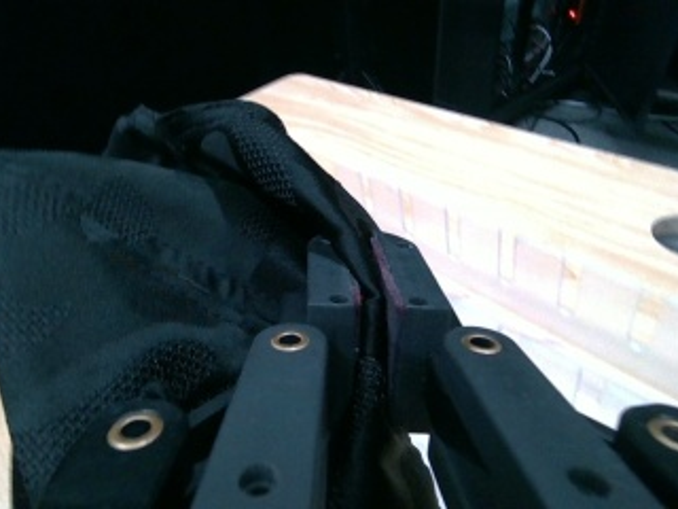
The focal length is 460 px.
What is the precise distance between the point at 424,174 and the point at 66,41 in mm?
982

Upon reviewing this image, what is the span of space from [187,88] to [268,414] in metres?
1.385

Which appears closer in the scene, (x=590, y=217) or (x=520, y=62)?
(x=590, y=217)

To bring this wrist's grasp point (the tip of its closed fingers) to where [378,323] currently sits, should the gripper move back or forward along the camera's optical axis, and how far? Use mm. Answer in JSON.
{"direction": "back", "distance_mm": 23}

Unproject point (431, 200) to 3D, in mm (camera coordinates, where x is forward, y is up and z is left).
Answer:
(424, 49, -83)

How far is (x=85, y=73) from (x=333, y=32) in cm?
87.9

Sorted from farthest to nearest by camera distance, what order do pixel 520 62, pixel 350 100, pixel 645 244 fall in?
pixel 520 62, pixel 350 100, pixel 645 244

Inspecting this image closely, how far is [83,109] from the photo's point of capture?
109.2 cm

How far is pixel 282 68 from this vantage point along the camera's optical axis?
152.5 cm

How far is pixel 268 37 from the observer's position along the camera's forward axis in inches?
56.32

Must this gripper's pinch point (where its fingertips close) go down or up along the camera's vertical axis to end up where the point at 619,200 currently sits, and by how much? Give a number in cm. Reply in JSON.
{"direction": "up", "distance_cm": 5.3}

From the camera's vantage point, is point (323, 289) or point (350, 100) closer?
point (323, 289)

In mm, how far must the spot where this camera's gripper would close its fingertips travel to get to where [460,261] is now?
283

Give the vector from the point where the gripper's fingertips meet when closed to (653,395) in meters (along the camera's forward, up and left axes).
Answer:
(0.156, -0.074, -0.175)

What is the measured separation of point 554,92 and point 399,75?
722 mm

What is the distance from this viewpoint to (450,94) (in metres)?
1.588

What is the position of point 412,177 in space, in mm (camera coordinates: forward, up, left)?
(463, 77, -72)

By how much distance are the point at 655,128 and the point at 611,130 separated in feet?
0.507

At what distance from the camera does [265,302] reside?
11.0cm

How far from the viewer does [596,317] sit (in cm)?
31.2

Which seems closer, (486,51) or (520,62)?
(486,51)

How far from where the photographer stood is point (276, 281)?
0.367 feet

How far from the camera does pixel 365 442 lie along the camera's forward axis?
8.3 centimetres

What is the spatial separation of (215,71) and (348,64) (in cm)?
49.5

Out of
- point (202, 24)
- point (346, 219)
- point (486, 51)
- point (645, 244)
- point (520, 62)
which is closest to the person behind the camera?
point (346, 219)

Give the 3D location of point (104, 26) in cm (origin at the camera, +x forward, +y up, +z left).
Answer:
(106.3, 54.0, 55.6)

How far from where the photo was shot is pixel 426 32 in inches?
59.24
